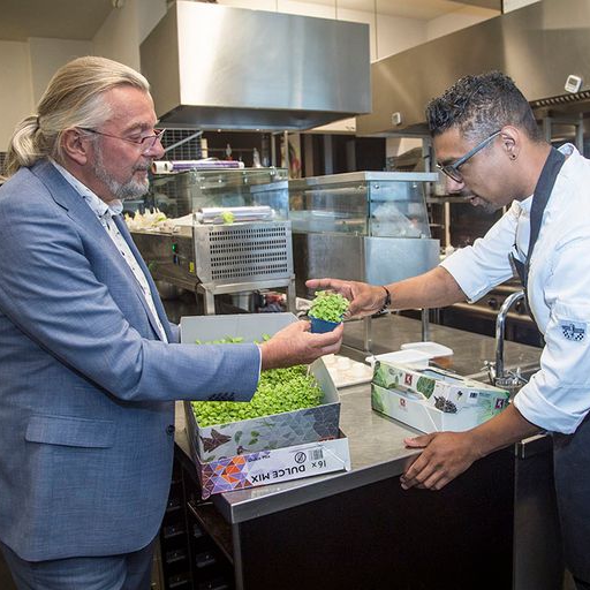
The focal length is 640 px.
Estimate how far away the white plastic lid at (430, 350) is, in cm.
244.5
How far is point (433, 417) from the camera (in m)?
1.767
